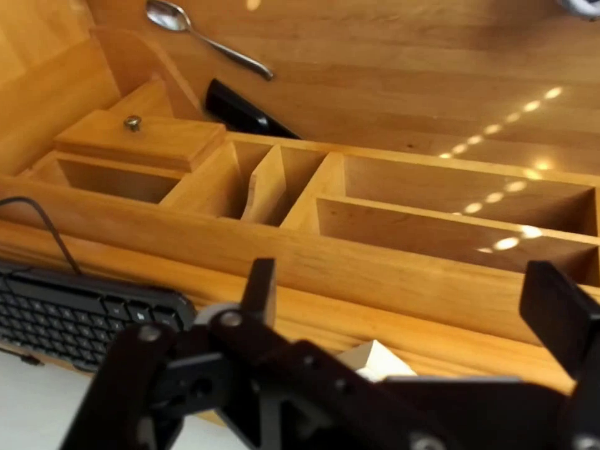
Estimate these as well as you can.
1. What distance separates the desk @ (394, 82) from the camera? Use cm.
62.0 cm
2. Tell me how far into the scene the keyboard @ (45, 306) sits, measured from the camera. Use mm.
400 mm
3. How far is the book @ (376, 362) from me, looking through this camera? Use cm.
27.2 cm
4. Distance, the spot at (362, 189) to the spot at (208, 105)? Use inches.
13.7 in
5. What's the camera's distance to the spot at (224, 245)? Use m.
0.363 m
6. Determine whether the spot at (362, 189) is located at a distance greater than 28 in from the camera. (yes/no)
no
